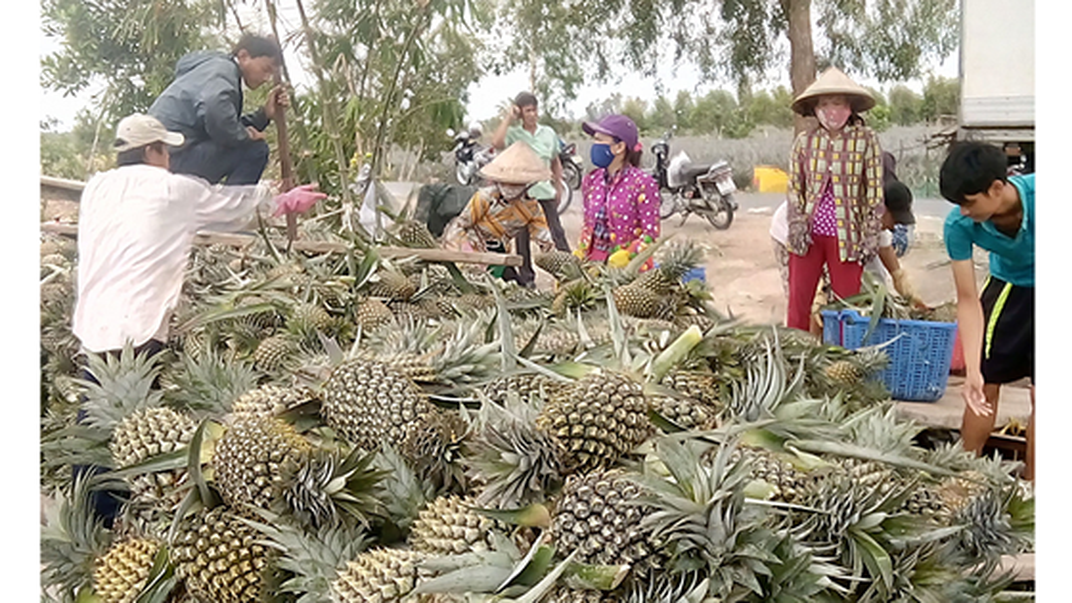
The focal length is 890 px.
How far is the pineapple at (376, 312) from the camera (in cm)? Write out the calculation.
Endpoints: (357, 323), (390, 308)
Physical size ≈ 9.7 cm
Apparent size = √((390 − 357)² + (323 − 308)²) = 36 px
Depth = focal length × physical size / apparent size = 890 × 9.7 / 36 = 239.8 cm
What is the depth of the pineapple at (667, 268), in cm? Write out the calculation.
Endpoints: (694, 242), (647, 289)
Physical size ≈ 17.8 cm
Apparent size = √((694 − 647)² + (289 − 242)²) = 66 px
Depth = focal length × physical size / apparent size = 890 × 17.8 / 66 = 240.0 cm
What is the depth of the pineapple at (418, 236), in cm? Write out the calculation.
Endpoints: (394, 236), (437, 246)
Physical size ≈ 14.4 cm
Apparent size = √((437 − 394)² + (246 − 236)²) = 44 px
Depth = focal length × physical size / apparent size = 890 × 14.4 / 44 = 291.3 cm
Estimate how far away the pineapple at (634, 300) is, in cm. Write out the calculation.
Endpoints: (612, 295), (662, 304)
Physical size ≈ 12.7 cm
Apparent size = √((662 − 612)² + (304 − 295)²) = 51 px
Depth = focal length × physical size / apparent size = 890 × 12.7 / 51 = 221.6 cm
